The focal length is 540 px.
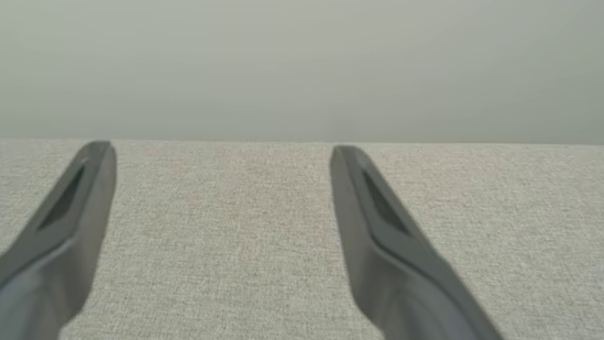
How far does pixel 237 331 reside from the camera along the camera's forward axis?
27.9 cm

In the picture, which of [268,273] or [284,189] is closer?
[268,273]

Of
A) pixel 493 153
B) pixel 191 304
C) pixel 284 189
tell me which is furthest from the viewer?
pixel 493 153

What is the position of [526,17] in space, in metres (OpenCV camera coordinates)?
(0.241, -0.168, 0.619)

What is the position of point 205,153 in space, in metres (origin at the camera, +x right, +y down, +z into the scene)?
(-0.081, -0.013, 0.446)

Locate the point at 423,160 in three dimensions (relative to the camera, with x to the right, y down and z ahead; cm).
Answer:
(9.2, -0.9, 44.7)

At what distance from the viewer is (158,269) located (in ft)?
1.028

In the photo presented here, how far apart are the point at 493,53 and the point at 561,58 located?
7.3 centimetres

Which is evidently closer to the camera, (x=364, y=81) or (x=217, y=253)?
(x=217, y=253)

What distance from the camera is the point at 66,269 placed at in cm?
7.9

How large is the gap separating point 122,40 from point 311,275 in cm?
45.4

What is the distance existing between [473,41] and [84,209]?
24.18 inches

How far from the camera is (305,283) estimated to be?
0.311 m

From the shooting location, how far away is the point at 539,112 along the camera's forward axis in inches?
26.96

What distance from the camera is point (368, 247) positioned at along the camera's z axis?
8.6 cm

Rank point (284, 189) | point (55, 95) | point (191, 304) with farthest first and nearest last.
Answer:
point (55, 95) > point (284, 189) > point (191, 304)

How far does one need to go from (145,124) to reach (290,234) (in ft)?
1.407

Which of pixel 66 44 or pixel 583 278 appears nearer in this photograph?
pixel 583 278

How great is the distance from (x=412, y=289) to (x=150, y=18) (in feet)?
2.014

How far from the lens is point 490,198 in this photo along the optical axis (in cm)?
39.5

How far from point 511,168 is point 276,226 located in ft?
0.635

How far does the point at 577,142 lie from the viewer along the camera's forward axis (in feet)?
2.312

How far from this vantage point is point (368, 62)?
65.2 centimetres
